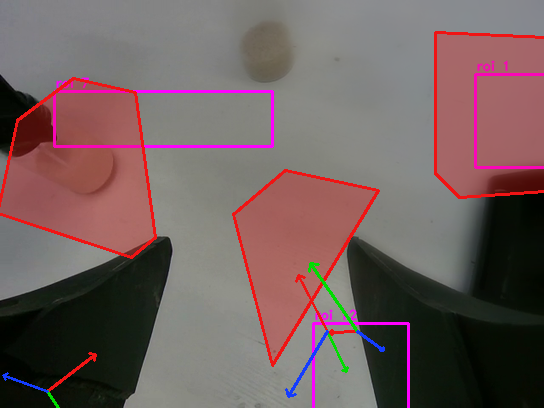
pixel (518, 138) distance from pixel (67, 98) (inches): 21
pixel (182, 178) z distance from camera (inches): 15
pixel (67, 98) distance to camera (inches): 17
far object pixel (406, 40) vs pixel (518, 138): pixel (406, 40)
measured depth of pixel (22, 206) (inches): 16
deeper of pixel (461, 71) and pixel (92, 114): pixel (92, 114)
